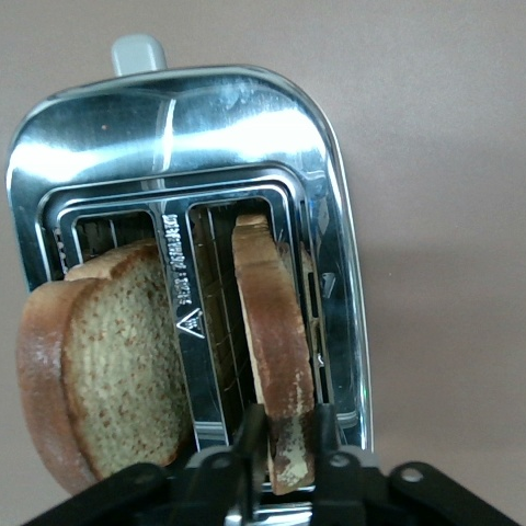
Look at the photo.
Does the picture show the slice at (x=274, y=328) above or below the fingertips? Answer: Above.
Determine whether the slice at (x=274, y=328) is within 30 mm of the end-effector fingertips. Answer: Nope.
